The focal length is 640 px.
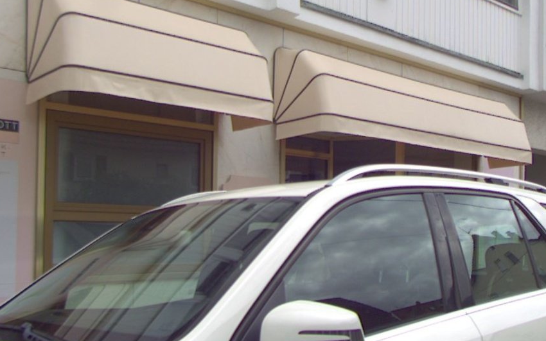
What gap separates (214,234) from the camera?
7.53 ft

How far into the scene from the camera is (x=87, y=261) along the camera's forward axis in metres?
2.86

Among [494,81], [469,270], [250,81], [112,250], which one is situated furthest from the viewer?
[494,81]

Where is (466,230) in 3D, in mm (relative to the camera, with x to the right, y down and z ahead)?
(737, 223, 2399)

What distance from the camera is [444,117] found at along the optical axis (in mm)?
7149

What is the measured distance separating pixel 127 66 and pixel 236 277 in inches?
77.4

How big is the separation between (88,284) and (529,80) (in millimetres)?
8289

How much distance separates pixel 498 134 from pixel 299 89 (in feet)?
9.68

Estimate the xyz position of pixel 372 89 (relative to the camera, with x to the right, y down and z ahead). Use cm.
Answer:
(101, -78, 649)

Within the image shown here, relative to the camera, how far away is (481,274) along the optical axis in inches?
126

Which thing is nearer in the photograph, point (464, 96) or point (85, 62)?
point (85, 62)

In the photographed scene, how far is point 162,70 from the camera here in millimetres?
4873

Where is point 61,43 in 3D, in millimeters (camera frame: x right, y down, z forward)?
(-1470, -839, 4549)

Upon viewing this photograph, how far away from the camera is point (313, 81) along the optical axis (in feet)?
20.2

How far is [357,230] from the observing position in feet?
7.33

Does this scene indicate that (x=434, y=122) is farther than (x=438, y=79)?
No

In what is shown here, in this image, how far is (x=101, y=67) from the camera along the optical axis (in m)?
4.56

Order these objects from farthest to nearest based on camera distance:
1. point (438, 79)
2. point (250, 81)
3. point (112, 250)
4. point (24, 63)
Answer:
1. point (438, 79)
2. point (250, 81)
3. point (24, 63)
4. point (112, 250)

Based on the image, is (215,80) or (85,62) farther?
(215,80)

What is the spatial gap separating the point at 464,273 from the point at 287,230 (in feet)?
5.67

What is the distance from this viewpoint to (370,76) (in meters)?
6.65

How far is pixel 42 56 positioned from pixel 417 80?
4.18 metres

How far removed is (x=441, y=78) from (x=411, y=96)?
1.78 meters
